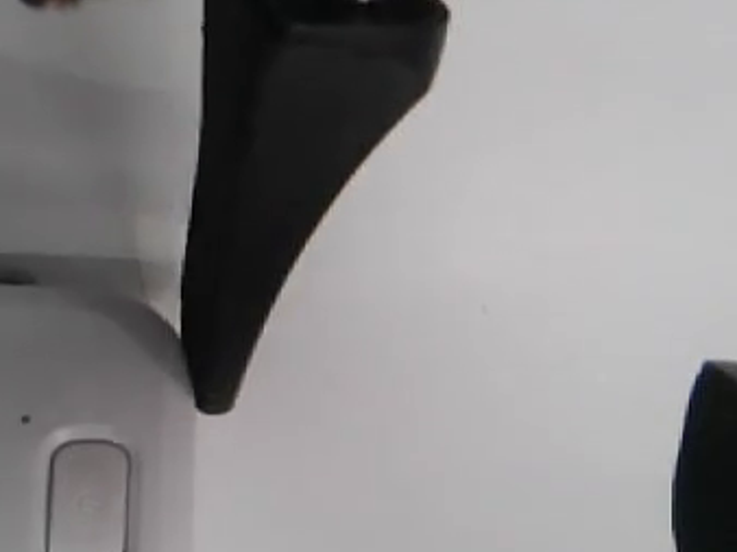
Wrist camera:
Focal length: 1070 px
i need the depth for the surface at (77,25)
Looks like 20.3 cm.
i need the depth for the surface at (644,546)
Looks like 21.3 cm.
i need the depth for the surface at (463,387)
Looks like 21.0 cm.
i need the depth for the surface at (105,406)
Looks like 16.2 cm.
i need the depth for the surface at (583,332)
Looks like 22.0 cm.
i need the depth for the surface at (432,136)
Looks like 22.1 cm.
